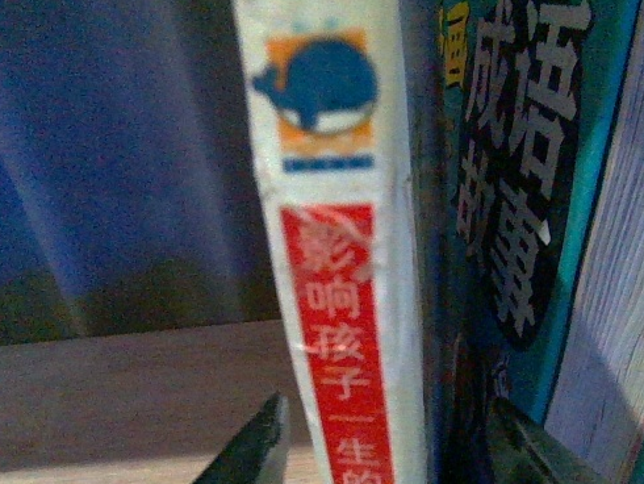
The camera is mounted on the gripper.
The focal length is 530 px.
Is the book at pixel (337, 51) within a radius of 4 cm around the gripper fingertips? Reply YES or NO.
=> NO
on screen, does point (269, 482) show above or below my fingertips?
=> below
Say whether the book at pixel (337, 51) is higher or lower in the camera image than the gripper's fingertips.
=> higher
